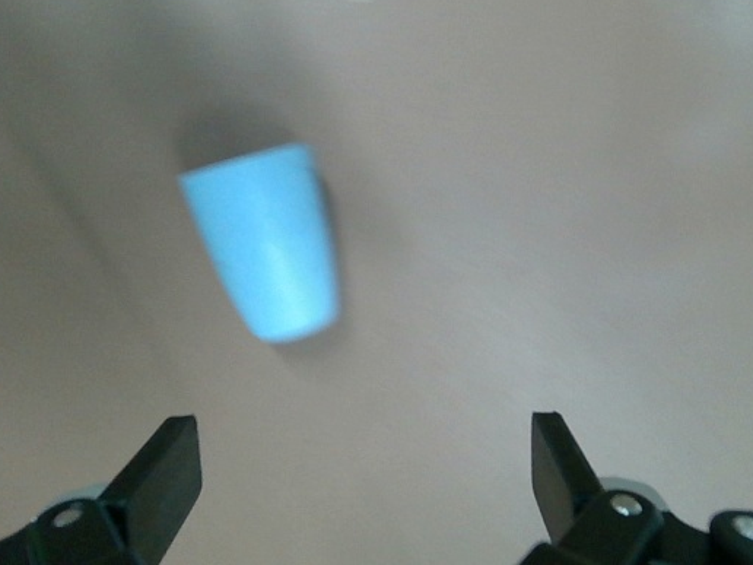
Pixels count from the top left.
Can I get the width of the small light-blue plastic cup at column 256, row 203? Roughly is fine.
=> 7 cm
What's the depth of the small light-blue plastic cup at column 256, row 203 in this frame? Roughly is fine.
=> 31 cm
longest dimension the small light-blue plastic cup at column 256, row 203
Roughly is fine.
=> 11 cm
